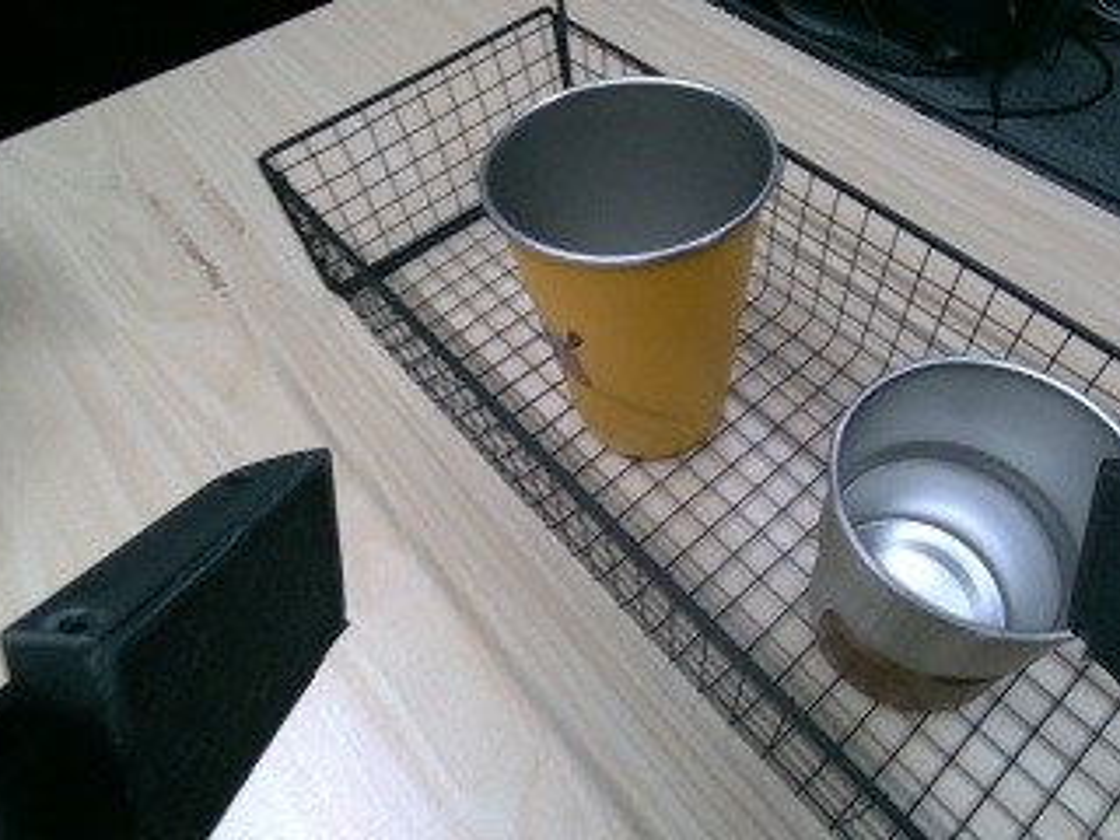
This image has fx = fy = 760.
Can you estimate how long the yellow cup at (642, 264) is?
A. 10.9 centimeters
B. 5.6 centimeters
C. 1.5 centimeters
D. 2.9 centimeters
A.

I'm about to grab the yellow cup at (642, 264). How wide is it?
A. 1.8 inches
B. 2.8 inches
B.

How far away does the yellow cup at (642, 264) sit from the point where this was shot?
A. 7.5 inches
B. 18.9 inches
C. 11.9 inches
A.

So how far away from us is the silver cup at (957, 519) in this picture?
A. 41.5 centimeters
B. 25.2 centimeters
B.

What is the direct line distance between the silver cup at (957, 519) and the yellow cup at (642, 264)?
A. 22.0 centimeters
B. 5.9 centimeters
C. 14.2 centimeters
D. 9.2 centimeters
C.

